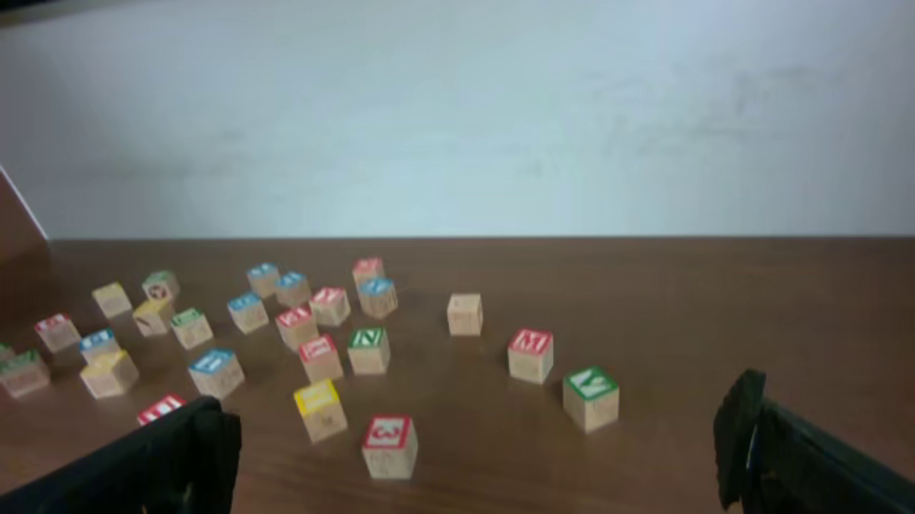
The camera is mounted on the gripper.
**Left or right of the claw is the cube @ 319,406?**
left

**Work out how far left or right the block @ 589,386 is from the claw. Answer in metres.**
right by 0.099

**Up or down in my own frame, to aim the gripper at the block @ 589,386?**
down

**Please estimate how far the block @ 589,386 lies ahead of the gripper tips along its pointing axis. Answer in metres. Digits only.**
0.198

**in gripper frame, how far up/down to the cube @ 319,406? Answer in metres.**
down by 0.184

